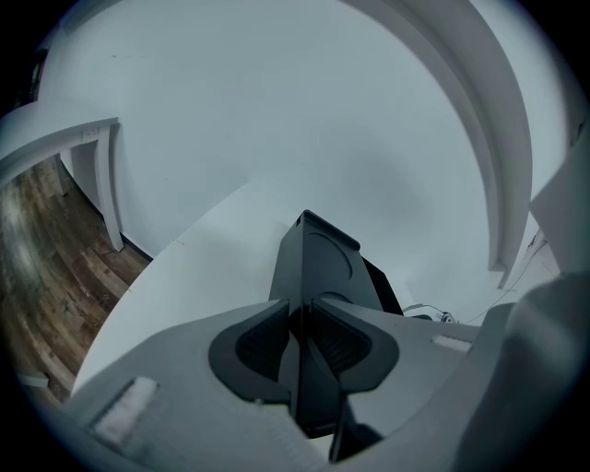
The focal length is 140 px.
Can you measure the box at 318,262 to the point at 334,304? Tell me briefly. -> The actual distance between the box at 318,262 and the point at 334,304 is close to 0.076m.
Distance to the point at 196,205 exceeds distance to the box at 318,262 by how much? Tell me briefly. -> Subtracting the depth of the box at 318,262 from that of the point at 196,205 gives 0.171m.
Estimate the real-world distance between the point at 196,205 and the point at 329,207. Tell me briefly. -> distance from the point at 196,205 to the point at 329,207 is roughly 0.369m
